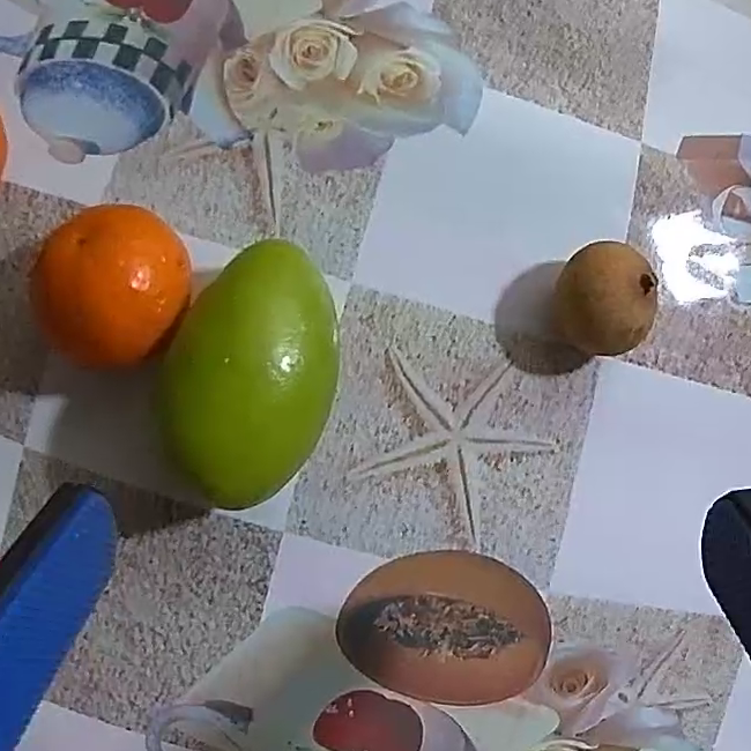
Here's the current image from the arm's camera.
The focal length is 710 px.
[request] Loading items starting from the right side of the image, is the green fruit at column 252, row 357 loaded before or after the small brown fruit at column 605, row 299?
[reply] after
[request] Would a gripper nudging the green fruit at column 252, row 357 straight to the image's closest side edge push it left or right?
[reply] left
[request] Of left or right, which half of the picture lacks the small brown fruit at column 605, row 299?
[reply] left
